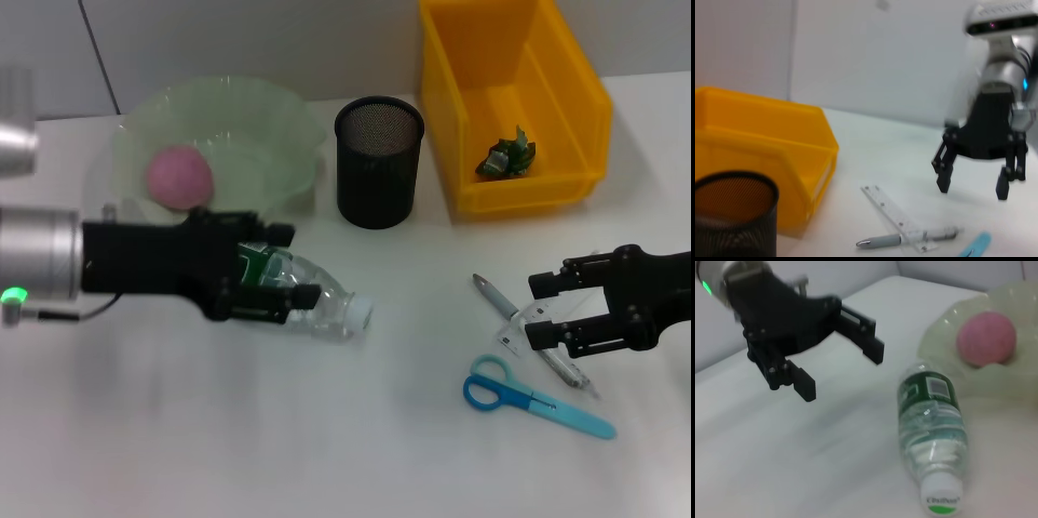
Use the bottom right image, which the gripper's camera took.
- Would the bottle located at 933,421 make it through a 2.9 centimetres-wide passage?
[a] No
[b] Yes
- [a] No
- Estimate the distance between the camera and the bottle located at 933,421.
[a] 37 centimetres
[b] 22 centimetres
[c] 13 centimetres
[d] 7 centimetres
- [a] 37 centimetres
